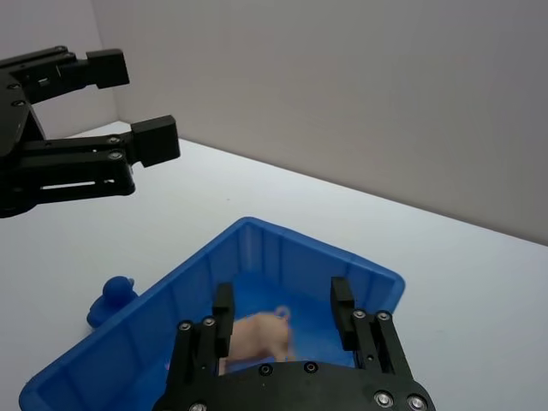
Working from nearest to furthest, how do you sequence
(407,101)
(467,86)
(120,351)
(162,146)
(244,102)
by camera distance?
1. (162,146)
2. (120,351)
3. (467,86)
4. (407,101)
5. (244,102)

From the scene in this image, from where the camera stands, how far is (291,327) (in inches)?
13.14

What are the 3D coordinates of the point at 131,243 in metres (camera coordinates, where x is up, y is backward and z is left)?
(-0.050, -0.448, 0.189)

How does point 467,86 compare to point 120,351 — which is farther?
point 467,86

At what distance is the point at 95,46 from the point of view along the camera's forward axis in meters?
0.742

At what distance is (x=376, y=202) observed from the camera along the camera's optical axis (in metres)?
0.526

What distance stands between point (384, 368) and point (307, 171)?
49.1 cm

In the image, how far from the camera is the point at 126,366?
27.5 centimetres

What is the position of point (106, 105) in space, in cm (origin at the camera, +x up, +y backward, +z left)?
(24.0, -80.3, 39.8)

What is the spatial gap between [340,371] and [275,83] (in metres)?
0.523

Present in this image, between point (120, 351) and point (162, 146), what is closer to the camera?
point (162, 146)

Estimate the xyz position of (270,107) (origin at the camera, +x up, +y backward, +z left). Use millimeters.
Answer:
(173, -592, 5)

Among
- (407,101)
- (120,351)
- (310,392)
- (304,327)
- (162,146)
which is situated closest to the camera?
(310,392)

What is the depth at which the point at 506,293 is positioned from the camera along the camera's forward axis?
0.372m

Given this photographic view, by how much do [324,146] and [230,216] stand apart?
0.201 m

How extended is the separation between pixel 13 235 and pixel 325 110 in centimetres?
48.9

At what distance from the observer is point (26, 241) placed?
1.484 ft

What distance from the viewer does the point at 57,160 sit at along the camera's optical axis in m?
0.127

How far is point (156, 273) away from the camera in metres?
0.405

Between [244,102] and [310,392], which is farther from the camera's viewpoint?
[244,102]

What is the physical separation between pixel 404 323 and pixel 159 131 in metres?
0.308

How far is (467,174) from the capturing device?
18.26 inches

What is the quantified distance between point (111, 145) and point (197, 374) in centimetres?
9.5
